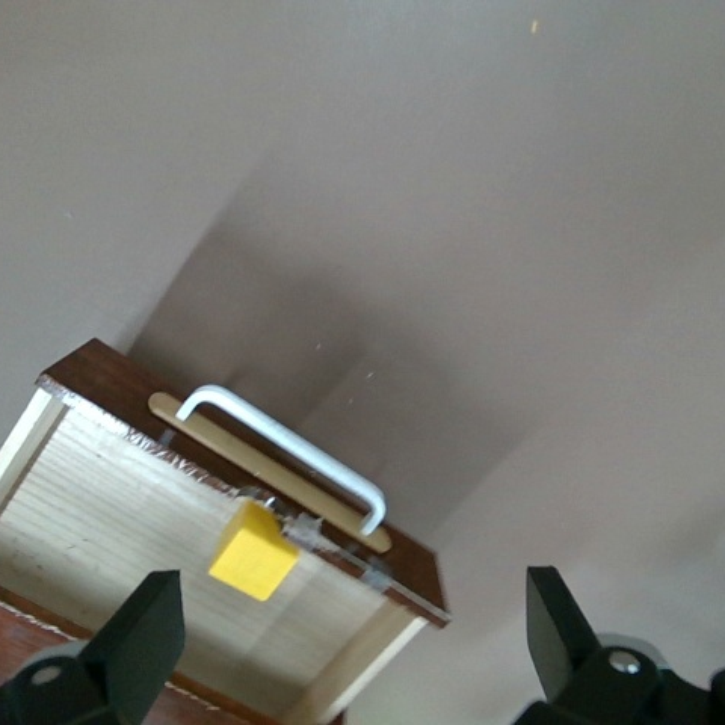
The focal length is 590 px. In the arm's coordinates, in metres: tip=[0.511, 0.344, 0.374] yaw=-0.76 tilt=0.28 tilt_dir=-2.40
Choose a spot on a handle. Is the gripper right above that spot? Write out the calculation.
Handle: pixel (216, 396)
Spot straight below the gripper: (383, 269)
Gap right in the image ~ -0.110 m
Gap up in the image ~ -0.052 m
Image right, in the arm's axes = (cos(yaw), sin(yaw)) = (cos(-0.76), sin(-0.76)) = (0.725, -0.689)
Image up, in the arm's axes = (-sin(yaw), cos(yaw)) = (0.689, 0.725)
Move = gap right * image right + gap up * image up = -0.110 * (0.725, -0.689) + (-0.052) * (0.689, 0.725) = (-0.116, 0.038) m
New position = tip + move = (0.511, 0.344) + (-0.116, 0.038) = (0.395, 0.382) m
Distance to move = sqrt((-0.116)**2 + 0.038**2) = 0.122 m
Lined up (within 0.02 m)? 0.122 >= 0.02, so no
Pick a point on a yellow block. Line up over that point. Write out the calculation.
Yellow block: pixel (254, 559)
Spot straight below the gripper: (383, 269)
Gap right in the image ~ -0.093 m
Gap up in the image ~ -0.171 m
Image right, in the arm's axes = (cos(yaw), sin(yaw)) = (cos(-0.76), sin(-0.76)) = (0.725, -0.689)
Image up, in the arm's axes = (-sin(yaw), cos(yaw)) = (0.689, 0.725)
Move = gap right * image right + gap up * image up = -0.093 * (0.725, -0.689) + (-0.171) * (0.689, 0.725) = (-0.185, -0.060) m
New position = tip + move = (0.511, 0.344) + (-0.185, -0.060) = (0.326, 0.284) m
Distance to move = sqrt((-0.185)**2 + (-0.060)**2) = 0.194 m
Already lined up (within 0.02 m)? 0.194 >= 0.02, so no
